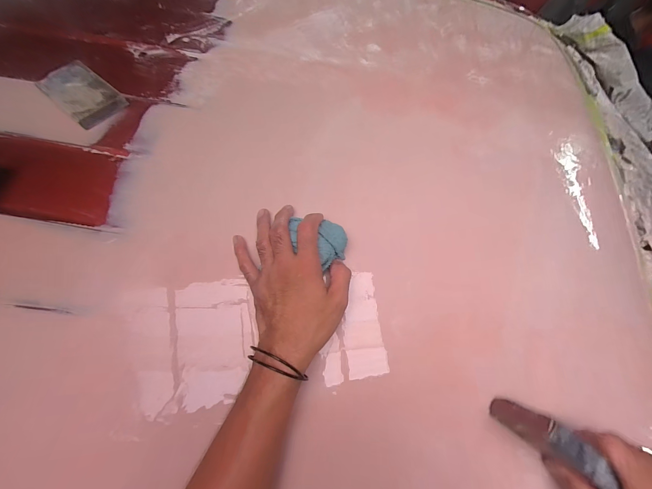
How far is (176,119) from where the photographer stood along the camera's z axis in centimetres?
41.9

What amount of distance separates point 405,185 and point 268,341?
0.298m

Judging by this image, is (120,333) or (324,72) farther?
(120,333)

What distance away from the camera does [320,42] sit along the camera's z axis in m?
0.520

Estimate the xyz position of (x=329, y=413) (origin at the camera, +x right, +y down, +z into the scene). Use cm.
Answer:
(0.5, 19.0, 31.8)

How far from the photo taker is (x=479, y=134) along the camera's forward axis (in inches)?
19.12

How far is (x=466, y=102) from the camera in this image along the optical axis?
0.513m

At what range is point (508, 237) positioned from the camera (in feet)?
1.347

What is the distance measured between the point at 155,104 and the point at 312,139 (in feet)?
0.801

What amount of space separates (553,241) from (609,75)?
0.702 metres

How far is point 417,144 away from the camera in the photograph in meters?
0.464

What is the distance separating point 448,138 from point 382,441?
0.452 metres

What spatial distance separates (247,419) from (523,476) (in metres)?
0.324

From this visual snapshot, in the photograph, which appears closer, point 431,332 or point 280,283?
point 280,283

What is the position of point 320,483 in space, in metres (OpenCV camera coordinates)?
(-0.006, 0.256, 0.302)

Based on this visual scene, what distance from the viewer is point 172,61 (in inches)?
18.33

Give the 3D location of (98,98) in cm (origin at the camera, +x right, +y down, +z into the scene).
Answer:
(-33.0, -21.1, 40.7)

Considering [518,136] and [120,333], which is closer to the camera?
[518,136]

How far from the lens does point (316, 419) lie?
0.312 m

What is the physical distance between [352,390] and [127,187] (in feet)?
1.277

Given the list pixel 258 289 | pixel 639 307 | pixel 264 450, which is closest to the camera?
pixel 264 450

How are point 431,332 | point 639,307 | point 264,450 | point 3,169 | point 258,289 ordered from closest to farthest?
point 264,450 → point 258,289 → point 431,332 → point 3,169 → point 639,307

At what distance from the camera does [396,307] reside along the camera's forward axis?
361 mm
